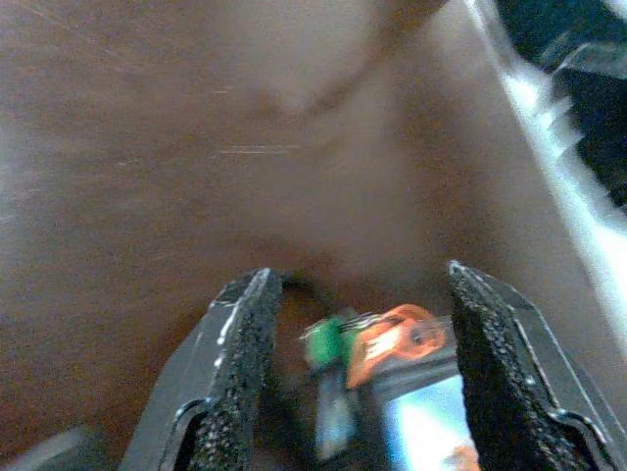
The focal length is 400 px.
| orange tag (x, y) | [392, 338] |
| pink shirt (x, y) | No pink shirt visible |
